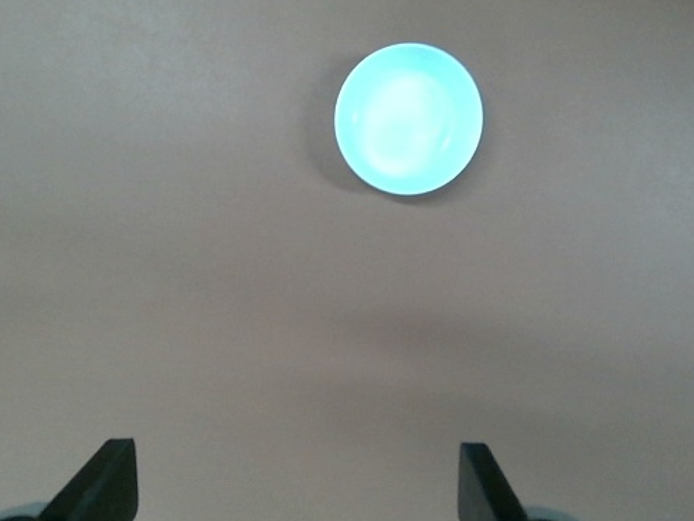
* **wrist image vertical delta from the gripper axis to the blue bowl at (410, 111):** 14.9 cm up
* **gripper advance to level with the blue bowl at (410, 111):** 33.5 cm
* **the blue bowl at (410, 111) lateral displacement from the jaws:** 7.6 cm right
